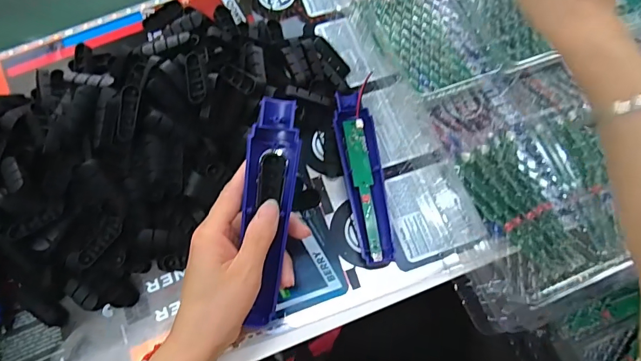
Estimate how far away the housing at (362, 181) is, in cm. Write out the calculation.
Edges: (351, 92), (373, 267)
Actual size ~ 17.0 cm
Size in pixels = sqrt((373 - 351)**2 + (267 - 92)**2) = 176 px
Focal length ~ 410 px
Distance from the camera = focal length * actual size / size in pixels = 410 * 17.0 / 176 = 39.6 cm
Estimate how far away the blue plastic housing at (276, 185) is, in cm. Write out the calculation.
Edges: (277, 99), (257, 328)
Actual size ~ 18.0 cm
Size in pixels = sqrt((277 - 257)**2 + (328 - 99)**2) = 230 px
Distance from the camera = focal length * actual size / size in pixels = 410 * 18.0 / 230 = 32.1 cm
